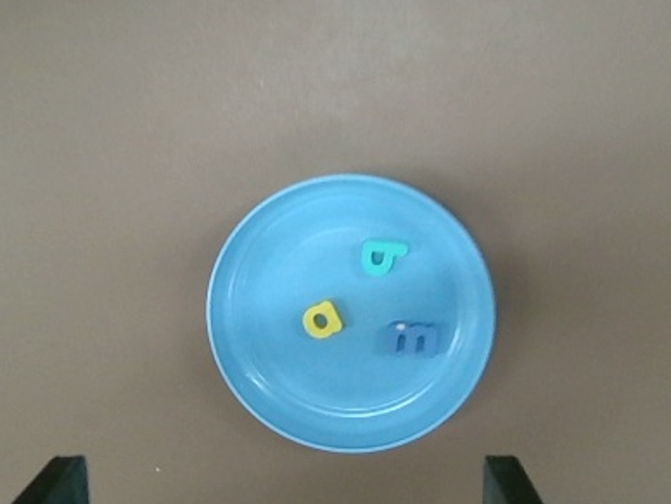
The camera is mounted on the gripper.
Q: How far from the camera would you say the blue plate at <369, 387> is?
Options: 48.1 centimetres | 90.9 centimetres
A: 48.1 centimetres
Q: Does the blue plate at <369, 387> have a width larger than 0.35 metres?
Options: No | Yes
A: No
